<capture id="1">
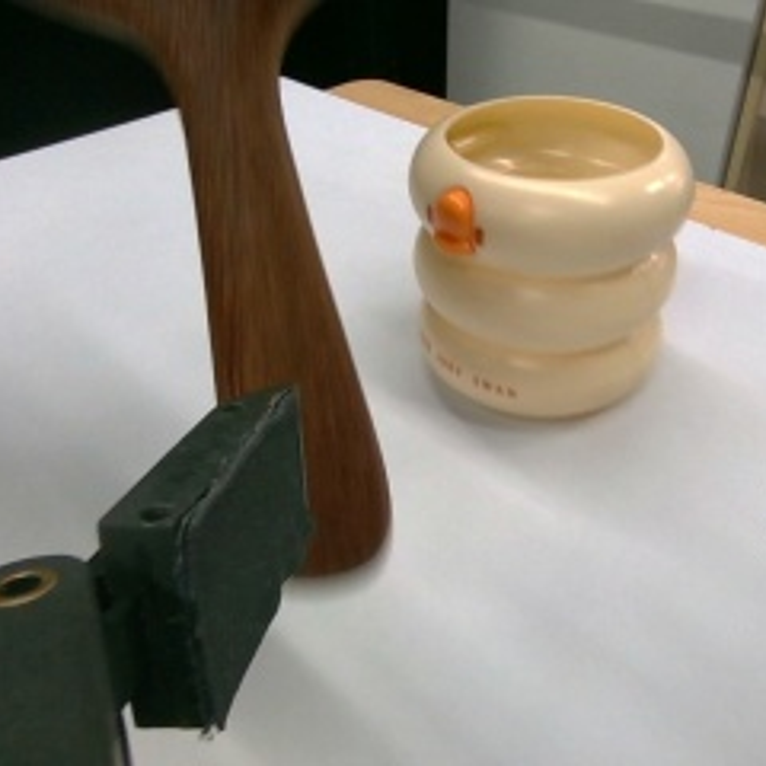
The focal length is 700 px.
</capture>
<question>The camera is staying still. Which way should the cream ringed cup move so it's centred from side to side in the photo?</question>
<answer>Left.</answer>
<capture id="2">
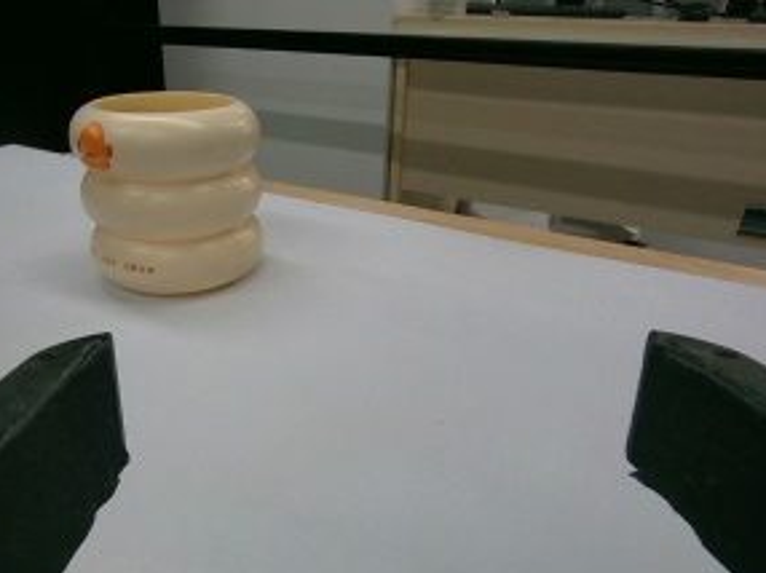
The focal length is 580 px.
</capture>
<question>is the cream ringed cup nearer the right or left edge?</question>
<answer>Left.</answer>
